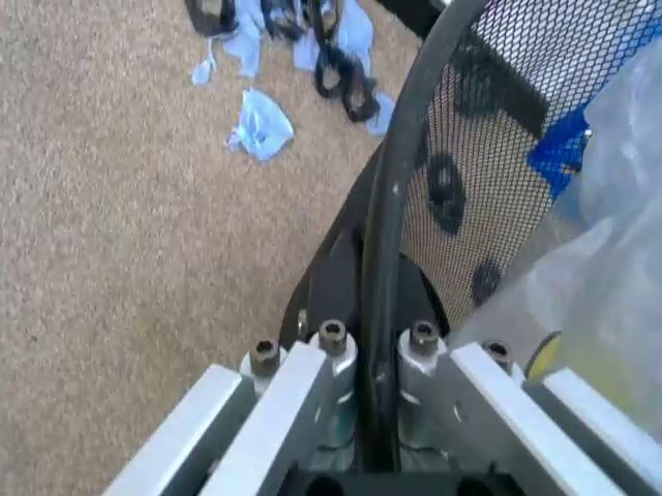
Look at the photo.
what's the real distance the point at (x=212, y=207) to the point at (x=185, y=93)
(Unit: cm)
About 9.1 centimetres

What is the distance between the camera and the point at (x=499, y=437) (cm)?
About 6.5 centimetres

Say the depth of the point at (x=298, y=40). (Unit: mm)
About 390 millimetres

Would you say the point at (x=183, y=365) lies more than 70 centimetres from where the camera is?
No

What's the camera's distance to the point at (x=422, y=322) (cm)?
About 9.5 centimetres

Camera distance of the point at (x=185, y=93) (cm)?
About 33.9 centimetres

